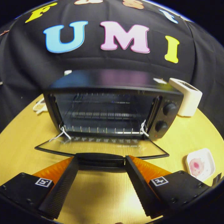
Question: Camera distance of the spot at x=90, y=158?
Answer: 14.0 centimeters

Question: Camera distance of the spot at x=49, y=124?
Answer: 36.6 centimeters

Question: Camera distance of the spot at x=176, y=83?
Answer: 47.0 centimeters

Question: Camera distance of the spot at x=32, y=72?
Answer: 54.6 centimeters

